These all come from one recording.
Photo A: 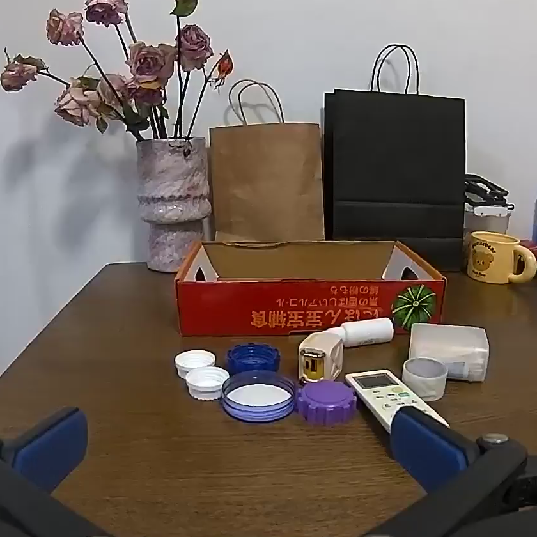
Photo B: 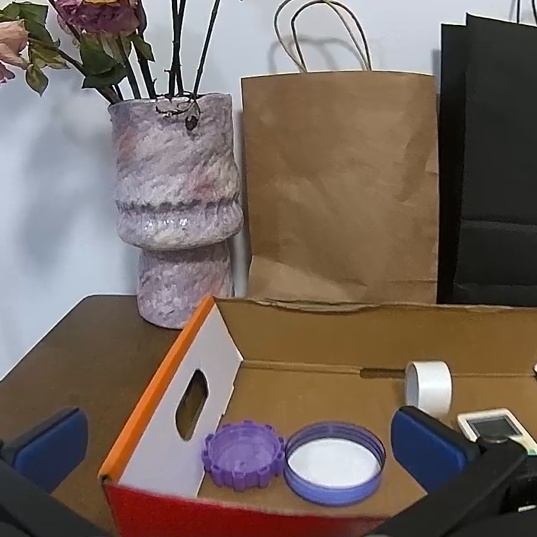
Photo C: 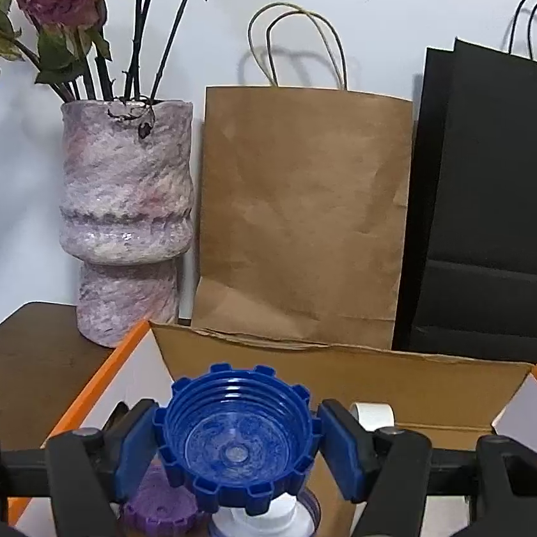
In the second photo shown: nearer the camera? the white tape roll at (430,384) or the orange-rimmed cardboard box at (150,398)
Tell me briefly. Going with the orange-rimmed cardboard box.
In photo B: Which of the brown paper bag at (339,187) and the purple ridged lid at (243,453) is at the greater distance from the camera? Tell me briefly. The brown paper bag is further.
